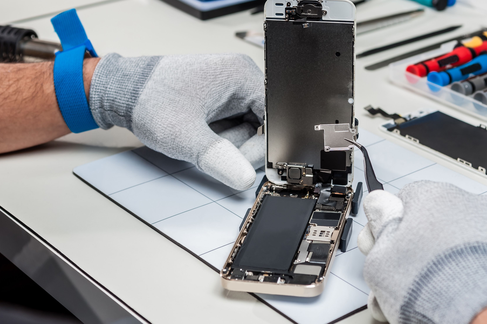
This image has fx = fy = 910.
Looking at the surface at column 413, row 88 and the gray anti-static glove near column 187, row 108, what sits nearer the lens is the gray anti-static glove near column 187, row 108.
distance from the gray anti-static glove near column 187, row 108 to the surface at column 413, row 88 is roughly 8.1 inches
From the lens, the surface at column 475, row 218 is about 17.8 inches away.
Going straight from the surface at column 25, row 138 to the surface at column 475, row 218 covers 13.0 inches.
